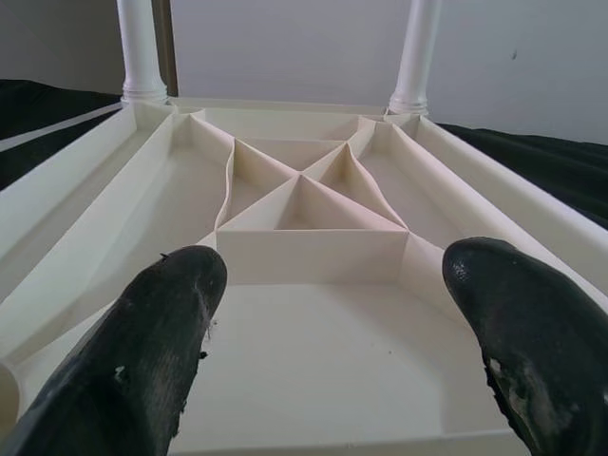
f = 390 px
how far is point (471, 153) from point (401, 373) in real life
Options: 41.4 cm | 16.6 cm | 26.2 cm
Answer: 26.2 cm
What's the distance from my viewpoint to point (401, 373)?
Options: 4.5 cm | 16.5 cm | 8.6 cm | 31.5 cm
Answer: 16.5 cm
Depth estimate for point (408, 124), please.
Options: 95.2 cm | 67.1 cm | 135.1 cm | 47.3 cm
Answer: 47.3 cm
